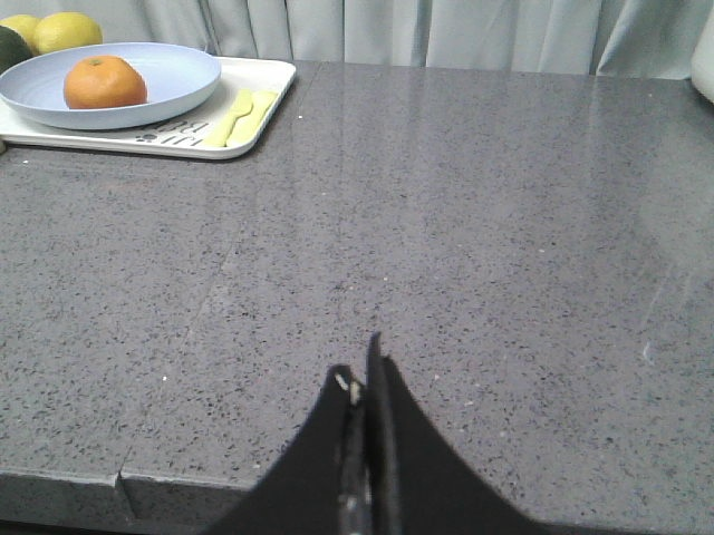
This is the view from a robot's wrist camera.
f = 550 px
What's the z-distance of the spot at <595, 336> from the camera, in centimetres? Around 33.4 cm.
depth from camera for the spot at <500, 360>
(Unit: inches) Around 12.4 in.
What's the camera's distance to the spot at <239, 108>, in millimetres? That's 594 mm.
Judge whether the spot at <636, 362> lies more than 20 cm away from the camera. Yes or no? Yes
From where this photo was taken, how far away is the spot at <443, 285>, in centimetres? 36.9 cm or so.
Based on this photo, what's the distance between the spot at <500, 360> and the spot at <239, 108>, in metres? That's roughly 0.410 m.
